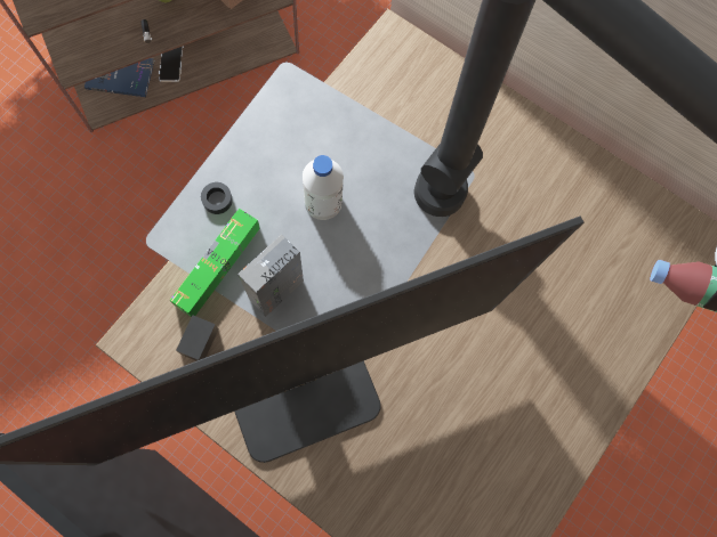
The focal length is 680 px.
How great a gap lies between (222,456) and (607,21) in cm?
163.9

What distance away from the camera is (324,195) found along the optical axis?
3.481 feet

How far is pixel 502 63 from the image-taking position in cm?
77.7

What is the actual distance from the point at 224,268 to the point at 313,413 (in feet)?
0.899

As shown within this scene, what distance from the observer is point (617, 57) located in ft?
2.134

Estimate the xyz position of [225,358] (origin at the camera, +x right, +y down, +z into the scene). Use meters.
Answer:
(-0.121, 0.082, 0.613)

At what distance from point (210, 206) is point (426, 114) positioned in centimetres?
41.8

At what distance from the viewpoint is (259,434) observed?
104.7 cm

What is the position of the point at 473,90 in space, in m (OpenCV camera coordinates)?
(0.138, -0.215, 0.832)

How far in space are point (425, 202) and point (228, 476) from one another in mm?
1156

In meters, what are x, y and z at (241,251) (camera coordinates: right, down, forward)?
(-0.196, -0.029, 1.131)

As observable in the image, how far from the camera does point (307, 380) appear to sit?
0.959 metres

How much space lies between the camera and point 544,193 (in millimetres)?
1195

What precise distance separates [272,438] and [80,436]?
15.77 inches

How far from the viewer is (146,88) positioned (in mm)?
2248

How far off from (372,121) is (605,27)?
2.044 ft

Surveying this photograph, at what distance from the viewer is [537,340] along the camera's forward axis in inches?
44.10

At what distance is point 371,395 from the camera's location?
107.2cm
